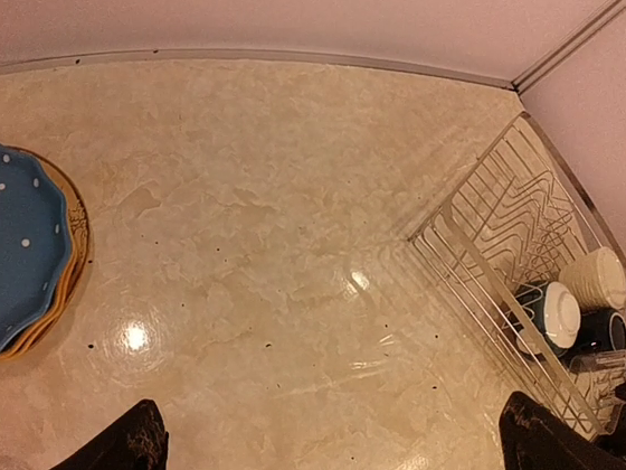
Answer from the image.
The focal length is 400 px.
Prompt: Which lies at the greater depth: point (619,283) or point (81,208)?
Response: Point (619,283)

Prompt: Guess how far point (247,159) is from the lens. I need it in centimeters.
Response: 43.4 cm

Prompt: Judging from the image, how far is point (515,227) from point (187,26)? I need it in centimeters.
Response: 57.0 cm

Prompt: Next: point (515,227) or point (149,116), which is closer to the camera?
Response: Point (149,116)

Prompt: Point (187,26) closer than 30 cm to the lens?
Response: No

